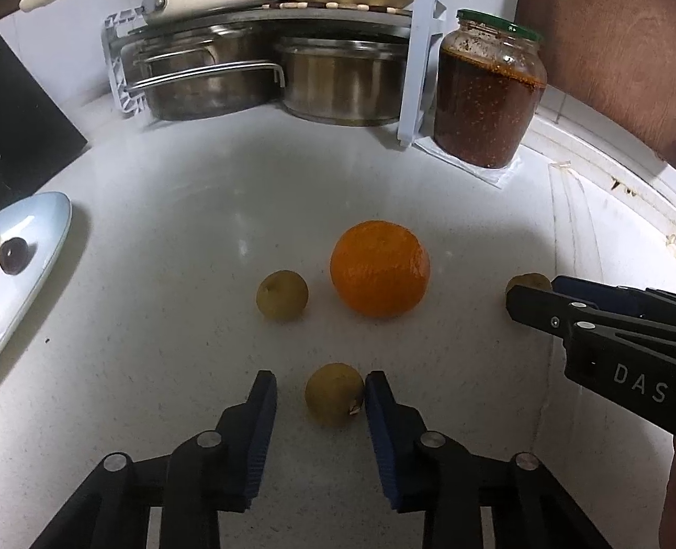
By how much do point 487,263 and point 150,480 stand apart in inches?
7.92

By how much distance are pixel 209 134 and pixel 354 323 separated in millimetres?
265

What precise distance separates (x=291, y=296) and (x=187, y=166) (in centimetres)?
18.8

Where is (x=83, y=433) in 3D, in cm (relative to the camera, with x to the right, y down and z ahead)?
(-11.6, 7.1, 9.9)

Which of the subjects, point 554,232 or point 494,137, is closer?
point 554,232

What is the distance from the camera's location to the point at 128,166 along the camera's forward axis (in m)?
0.26

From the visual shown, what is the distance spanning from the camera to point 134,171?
246 millimetres

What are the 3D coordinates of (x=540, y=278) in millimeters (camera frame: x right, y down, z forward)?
(110, 0, 151)

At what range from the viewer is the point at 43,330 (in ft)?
0.43

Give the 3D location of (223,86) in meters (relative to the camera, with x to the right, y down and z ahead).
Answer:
(-0.126, -0.218, 0.305)

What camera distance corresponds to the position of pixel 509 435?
0.12m

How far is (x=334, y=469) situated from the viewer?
4.18 inches

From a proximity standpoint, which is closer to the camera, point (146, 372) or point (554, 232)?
point (146, 372)

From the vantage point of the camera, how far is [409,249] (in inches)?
5.51

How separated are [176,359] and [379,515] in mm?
111

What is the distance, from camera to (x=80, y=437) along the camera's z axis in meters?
0.10

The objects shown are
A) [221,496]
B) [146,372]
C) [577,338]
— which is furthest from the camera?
[146,372]

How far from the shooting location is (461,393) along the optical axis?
0.427 ft

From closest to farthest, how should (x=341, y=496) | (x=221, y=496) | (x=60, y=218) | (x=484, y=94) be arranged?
(x=221, y=496)
(x=341, y=496)
(x=60, y=218)
(x=484, y=94)

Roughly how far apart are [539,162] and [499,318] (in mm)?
275

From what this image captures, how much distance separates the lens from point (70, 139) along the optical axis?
10.17 inches

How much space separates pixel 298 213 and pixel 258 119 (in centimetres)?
18.7

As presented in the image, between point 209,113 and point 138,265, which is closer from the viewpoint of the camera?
point 138,265
